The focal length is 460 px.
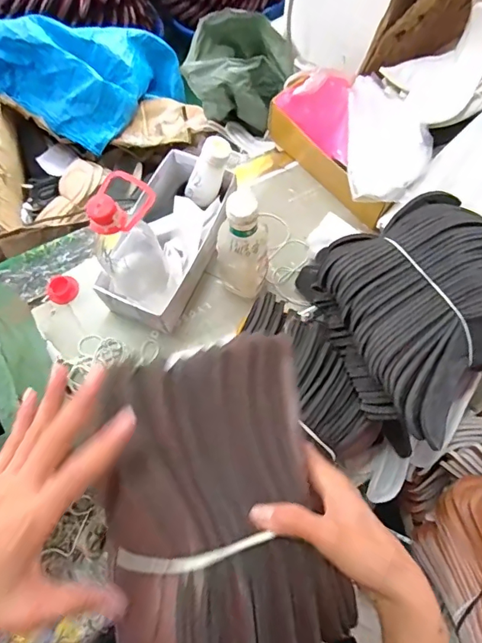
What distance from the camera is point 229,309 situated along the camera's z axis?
2.562 ft

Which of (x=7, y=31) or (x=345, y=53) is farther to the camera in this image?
(x=7, y=31)

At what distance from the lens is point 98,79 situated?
123.9cm

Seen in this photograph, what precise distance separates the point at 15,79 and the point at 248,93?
2.411ft

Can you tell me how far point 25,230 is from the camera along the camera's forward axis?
1.028 m

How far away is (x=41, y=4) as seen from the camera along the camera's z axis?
1.417 metres

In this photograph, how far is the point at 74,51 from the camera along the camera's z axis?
127.9 centimetres

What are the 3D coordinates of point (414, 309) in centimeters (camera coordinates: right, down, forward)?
(20.8, -1.3, 54.9)

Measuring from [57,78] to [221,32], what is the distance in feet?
1.574

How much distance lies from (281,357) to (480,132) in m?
0.540

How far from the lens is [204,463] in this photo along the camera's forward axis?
0.326 m

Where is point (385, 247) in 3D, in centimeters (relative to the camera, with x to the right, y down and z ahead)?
(18.4, -9.4, 58.6)

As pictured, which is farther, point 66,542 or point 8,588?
point 66,542

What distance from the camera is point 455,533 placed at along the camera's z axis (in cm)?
55.3

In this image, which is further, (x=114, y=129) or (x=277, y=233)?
(x=114, y=129)

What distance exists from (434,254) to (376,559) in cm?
39.6

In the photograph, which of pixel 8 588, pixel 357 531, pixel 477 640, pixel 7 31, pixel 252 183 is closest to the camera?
pixel 8 588

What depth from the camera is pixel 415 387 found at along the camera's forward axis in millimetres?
511

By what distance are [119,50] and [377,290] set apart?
1.156 meters

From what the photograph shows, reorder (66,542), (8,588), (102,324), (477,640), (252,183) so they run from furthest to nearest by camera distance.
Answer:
(252,183) > (102,324) > (66,542) > (477,640) > (8,588)

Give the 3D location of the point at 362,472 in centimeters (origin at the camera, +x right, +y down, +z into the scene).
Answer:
(18.0, 22.6, 66.8)

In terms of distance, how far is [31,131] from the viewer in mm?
1244

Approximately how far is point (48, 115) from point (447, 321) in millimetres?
1160
